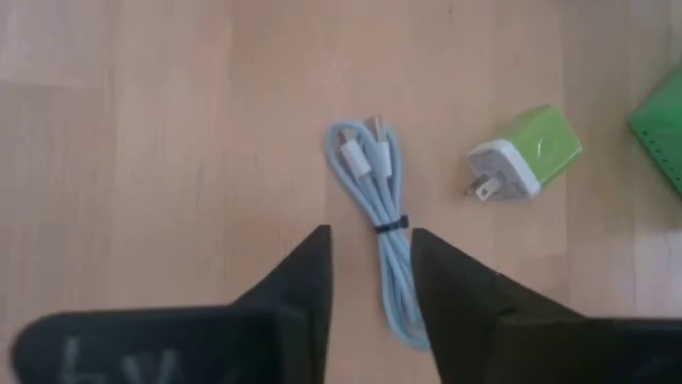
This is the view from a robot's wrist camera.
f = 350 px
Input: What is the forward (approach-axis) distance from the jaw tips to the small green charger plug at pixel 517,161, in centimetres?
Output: about 5.9 centimetres
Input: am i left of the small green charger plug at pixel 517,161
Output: yes
